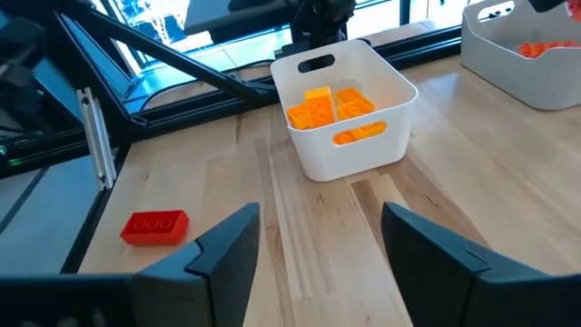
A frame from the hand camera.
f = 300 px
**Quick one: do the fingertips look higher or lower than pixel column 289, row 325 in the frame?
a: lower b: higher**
b

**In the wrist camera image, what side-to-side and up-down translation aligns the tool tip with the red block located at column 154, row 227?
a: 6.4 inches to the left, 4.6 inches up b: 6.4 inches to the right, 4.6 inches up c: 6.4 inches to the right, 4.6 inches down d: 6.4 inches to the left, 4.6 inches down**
d

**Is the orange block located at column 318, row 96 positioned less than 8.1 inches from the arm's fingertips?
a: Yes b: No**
b

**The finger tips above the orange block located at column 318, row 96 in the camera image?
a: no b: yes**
a

